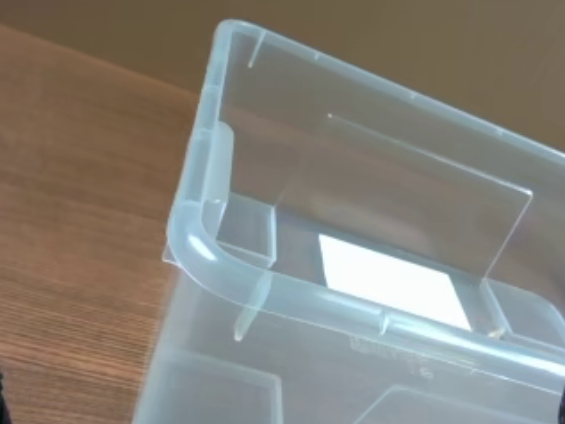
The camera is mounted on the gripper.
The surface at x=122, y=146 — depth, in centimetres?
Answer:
46.5 cm
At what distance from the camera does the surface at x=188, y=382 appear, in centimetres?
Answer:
22.0 cm
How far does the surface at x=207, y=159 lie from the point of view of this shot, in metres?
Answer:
0.222 m
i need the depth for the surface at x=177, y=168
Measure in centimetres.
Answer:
47.2 cm
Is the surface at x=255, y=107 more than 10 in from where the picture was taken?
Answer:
Yes
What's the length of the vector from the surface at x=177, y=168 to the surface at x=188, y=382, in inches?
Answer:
10.9 in
